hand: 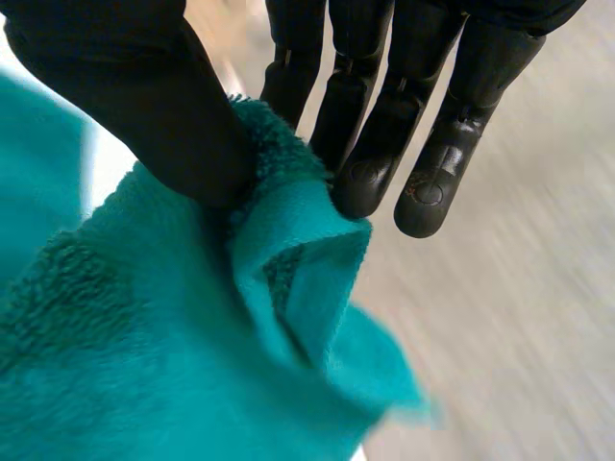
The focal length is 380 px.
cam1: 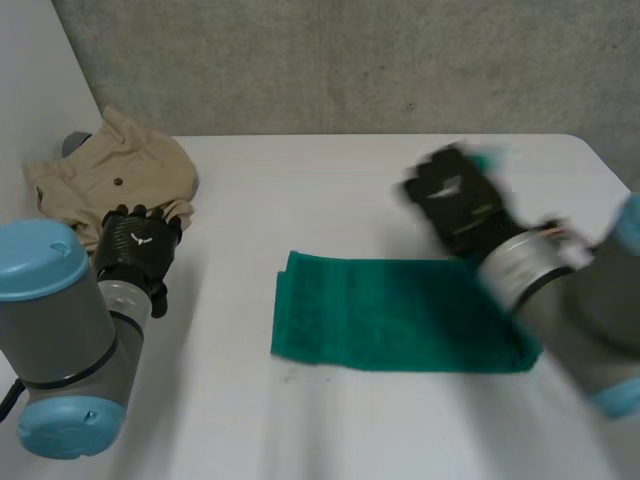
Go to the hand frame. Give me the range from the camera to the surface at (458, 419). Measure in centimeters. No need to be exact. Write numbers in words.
fifty-six centimetres
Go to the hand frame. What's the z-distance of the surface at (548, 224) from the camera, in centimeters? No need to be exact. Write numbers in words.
fifty-seven centimetres
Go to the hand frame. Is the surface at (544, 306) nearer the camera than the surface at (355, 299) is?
yes
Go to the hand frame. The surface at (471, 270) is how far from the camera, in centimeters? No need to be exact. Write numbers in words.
sixty centimetres
